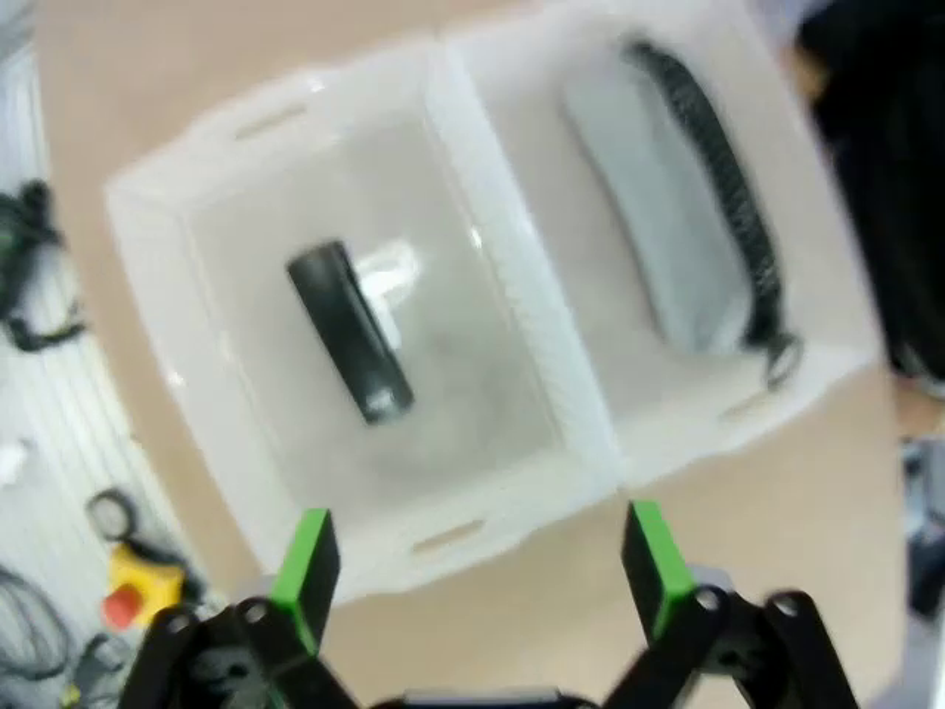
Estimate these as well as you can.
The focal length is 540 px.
- How wide should I open the fingers to get around the stapler?
- 3 cm.
- How long is the stapler physically?
- 11 cm.
- What's the range from the camera to the stapler?
- 30 cm.
- Find the distance between the pouch and the camera.
- 30 cm.
- Distance between the pouch seen at (668, 207) and the stapler seen at (350, 334) please
- 20 cm.
